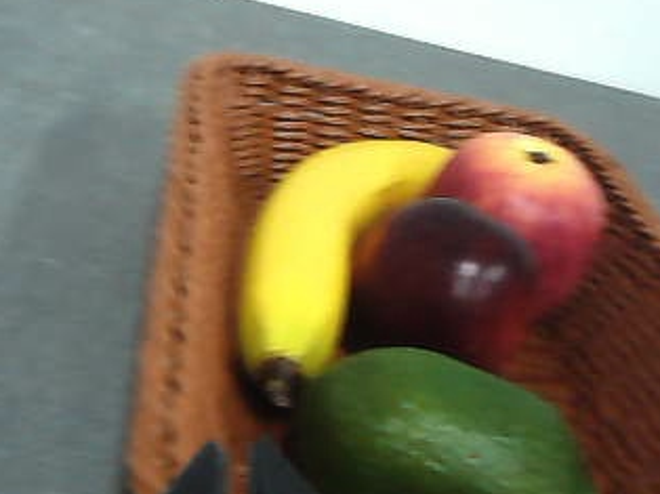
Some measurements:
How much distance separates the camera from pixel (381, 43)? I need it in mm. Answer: 705
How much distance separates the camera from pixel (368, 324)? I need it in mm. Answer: 327
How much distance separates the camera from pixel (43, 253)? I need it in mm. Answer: 367
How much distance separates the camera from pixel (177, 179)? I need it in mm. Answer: 315
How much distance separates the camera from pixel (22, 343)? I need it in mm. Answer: 320
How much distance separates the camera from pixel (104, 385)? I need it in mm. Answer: 314
